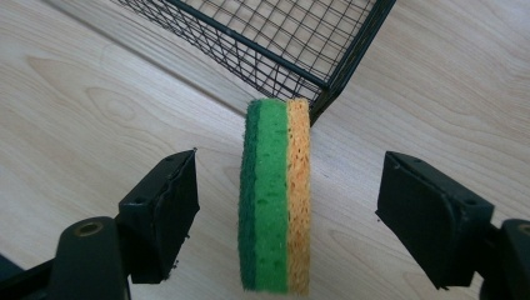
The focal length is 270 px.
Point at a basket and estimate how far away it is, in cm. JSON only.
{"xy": [289, 44], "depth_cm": 21.5}
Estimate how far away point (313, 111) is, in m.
0.17
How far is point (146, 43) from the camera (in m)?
0.22
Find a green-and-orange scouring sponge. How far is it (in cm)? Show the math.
Pixel: (275, 204)
Edges: (240, 196), (309, 196)
Apparent size = 309 − 240 = 69 px
Real size ≈ 2.6 cm
Distance = focal length × real size ÷ apparent size = 270 × 2.6 ÷ 69 = 10.2 cm
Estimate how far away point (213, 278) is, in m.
0.19
